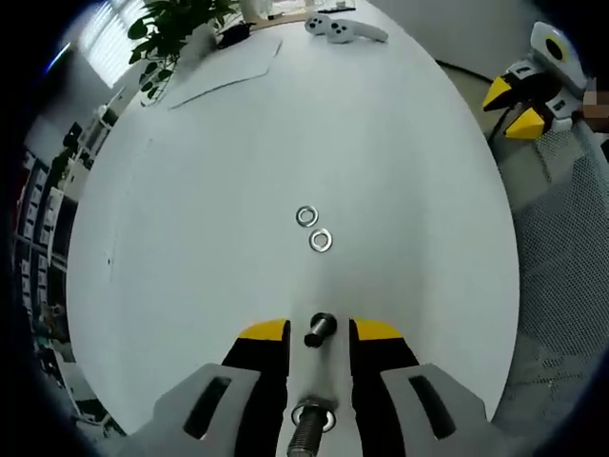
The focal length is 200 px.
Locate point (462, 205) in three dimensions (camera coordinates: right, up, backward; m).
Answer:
(0.146, 0.026, -0.158)

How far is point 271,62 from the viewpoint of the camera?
0.280m

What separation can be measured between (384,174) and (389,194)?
0.071ft

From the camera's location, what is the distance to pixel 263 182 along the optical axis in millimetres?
196

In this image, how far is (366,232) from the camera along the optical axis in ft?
0.544

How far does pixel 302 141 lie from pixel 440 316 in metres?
0.219

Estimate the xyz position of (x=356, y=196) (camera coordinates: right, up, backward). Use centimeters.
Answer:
(3.7, 3.1, -17.6)

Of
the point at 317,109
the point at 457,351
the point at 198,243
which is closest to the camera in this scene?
the point at 457,351

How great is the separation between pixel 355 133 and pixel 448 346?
0.230 metres

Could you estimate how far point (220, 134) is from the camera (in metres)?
0.232

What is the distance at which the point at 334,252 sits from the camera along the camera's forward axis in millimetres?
166

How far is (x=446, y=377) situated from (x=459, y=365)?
12.8 centimetres

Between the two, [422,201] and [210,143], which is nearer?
[422,201]

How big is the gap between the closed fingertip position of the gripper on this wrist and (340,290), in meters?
0.040

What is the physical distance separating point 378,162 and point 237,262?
0.166 meters

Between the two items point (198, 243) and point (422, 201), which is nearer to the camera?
point (422, 201)

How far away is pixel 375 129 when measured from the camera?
0.195 meters

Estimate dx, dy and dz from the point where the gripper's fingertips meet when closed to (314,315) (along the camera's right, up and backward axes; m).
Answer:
(0.002, -0.015, -0.023)

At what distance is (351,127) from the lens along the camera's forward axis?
0.200 meters

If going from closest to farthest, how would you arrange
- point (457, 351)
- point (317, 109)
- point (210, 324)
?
point (457, 351)
point (210, 324)
point (317, 109)

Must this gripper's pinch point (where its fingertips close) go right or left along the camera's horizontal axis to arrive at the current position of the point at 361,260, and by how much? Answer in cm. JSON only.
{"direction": "right", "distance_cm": 4.1}

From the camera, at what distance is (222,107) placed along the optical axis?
254 mm

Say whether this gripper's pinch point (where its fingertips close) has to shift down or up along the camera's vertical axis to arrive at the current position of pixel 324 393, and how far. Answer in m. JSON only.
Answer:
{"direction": "down", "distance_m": 0.089}

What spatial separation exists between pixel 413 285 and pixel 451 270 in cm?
4.0

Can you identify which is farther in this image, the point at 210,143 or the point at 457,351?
the point at 210,143

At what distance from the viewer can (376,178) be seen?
0.585 ft

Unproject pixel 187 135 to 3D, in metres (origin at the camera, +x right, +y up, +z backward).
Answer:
(-0.203, 0.154, -0.249)
